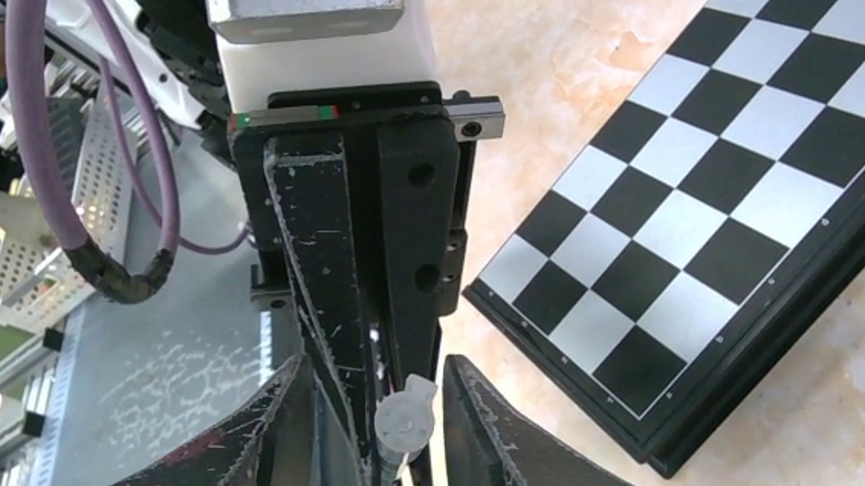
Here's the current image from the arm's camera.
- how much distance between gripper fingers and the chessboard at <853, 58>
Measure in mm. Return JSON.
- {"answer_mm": 318}
